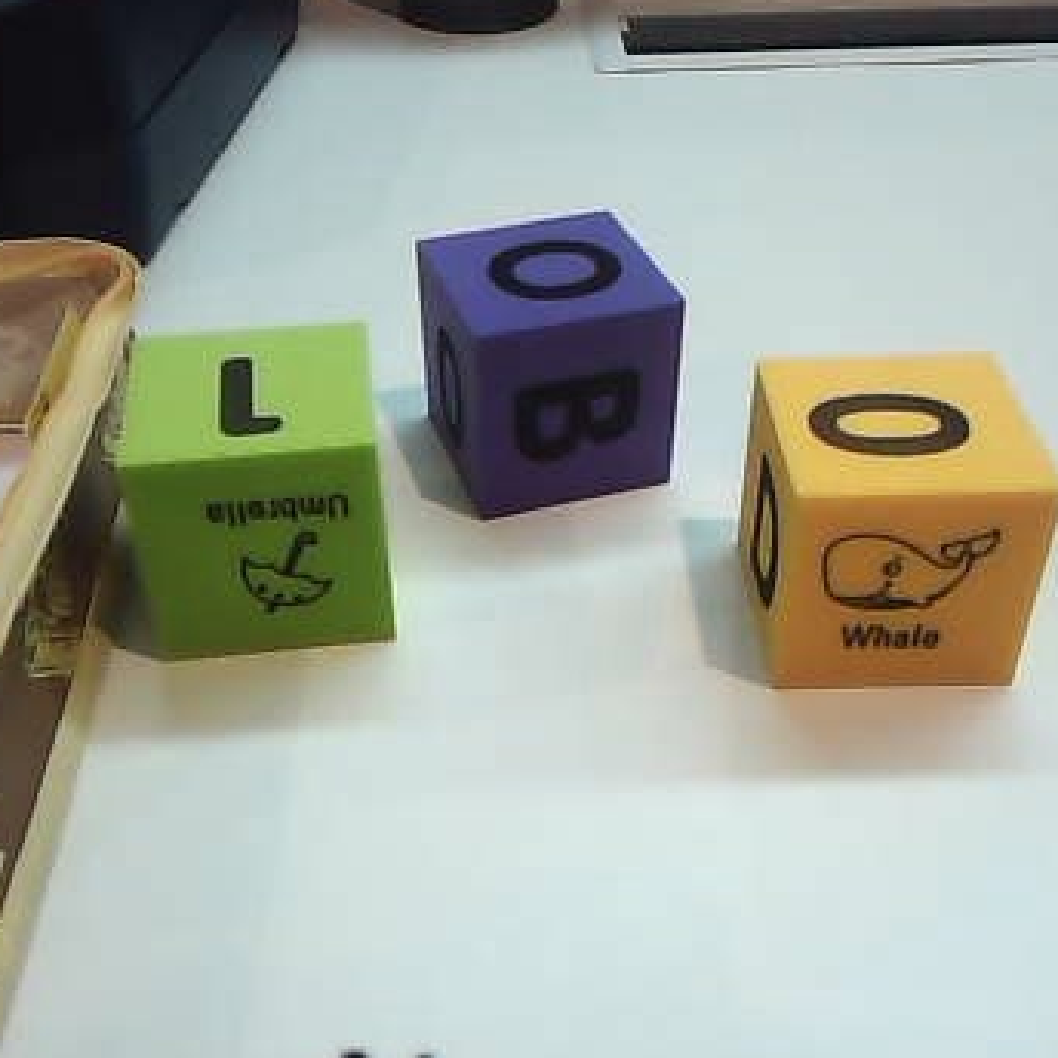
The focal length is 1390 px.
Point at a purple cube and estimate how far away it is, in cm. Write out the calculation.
Pixel: (555, 361)
Edges: (539, 219), (574, 503)
Span in the image = √((574 - 539)² + (503 - 219)²) = 286 px
True span ≈ 7.1 cm
Distance = focal length × true span / span in the image = 1390 × 7.1 / 286 = 34.5 cm
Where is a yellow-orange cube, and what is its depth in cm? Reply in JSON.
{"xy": [896, 518], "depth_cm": 26.1}
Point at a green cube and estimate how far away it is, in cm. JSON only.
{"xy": [253, 490], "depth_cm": 27.4}
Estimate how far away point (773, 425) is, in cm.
27.9
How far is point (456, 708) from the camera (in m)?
0.287
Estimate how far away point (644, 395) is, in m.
0.330
